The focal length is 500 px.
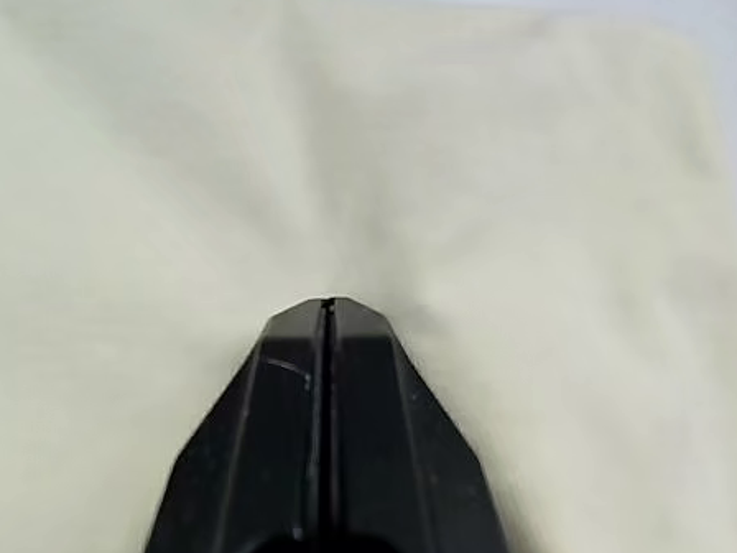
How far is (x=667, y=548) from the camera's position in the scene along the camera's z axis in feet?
0.279

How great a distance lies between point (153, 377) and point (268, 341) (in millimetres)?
27

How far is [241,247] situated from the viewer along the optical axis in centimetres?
9.9

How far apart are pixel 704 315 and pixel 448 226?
0.200ft

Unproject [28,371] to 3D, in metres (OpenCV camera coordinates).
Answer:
(-0.055, 0.015, 0.078)

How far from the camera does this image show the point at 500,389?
9.2 centimetres

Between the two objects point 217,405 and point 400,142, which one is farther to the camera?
point 400,142

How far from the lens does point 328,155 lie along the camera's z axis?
4.47 inches

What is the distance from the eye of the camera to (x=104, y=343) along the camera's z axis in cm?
8.3

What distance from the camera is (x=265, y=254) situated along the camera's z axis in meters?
0.100

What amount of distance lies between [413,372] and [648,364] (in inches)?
2.42

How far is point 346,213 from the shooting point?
10.8 centimetres

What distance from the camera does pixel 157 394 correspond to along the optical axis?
3.26 inches

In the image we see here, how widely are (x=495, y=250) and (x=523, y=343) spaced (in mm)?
22

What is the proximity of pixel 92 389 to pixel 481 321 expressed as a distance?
7.0cm

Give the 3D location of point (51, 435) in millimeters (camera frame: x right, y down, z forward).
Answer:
(-50, 25, 75)

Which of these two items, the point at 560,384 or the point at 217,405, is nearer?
the point at 217,405

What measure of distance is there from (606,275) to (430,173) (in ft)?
0.147

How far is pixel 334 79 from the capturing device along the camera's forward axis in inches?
4.88

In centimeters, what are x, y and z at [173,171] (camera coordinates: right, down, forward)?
(-4.0, -2.2, 10.1)

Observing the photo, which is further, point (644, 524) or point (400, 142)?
point (400, 142)
